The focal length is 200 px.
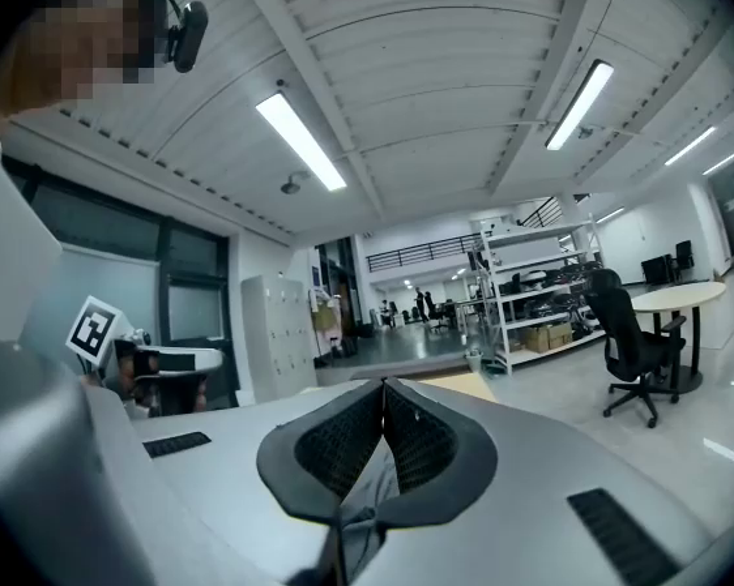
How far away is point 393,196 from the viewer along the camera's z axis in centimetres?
287.6

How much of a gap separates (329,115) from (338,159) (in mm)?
729

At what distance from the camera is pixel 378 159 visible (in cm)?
202.1

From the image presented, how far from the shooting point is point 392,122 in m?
1.493

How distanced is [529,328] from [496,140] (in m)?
2.474

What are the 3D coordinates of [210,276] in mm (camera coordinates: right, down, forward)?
(-2100, -209, 2296)

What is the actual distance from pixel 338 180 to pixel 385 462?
214.0cm

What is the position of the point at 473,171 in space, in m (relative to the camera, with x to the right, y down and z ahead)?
(1.507, -1.750, 2.306)

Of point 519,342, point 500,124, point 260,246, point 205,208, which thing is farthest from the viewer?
point 260,246

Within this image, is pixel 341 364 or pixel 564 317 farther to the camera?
pixel 341 364

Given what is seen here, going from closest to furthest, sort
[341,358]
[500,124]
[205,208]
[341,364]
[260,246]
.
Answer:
[500,124], [205,208], [260,246], [341,364], [341,358]

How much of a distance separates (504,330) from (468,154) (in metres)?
2.289

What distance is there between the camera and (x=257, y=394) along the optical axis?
89.27 inches

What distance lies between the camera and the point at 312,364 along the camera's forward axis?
116.42 inches

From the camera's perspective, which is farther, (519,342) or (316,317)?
(316,317)

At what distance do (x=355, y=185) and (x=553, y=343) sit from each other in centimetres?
338.4

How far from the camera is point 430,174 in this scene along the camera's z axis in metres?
2.371

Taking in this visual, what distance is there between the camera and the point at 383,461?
0.390m

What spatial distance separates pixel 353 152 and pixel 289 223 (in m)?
1.990

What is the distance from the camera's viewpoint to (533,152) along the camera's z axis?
1.734 meters

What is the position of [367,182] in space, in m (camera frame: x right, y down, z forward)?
(-0.008, -1.335, 2.173)

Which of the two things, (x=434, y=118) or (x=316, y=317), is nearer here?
(x=434, y=118)

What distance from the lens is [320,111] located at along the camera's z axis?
1.295 m
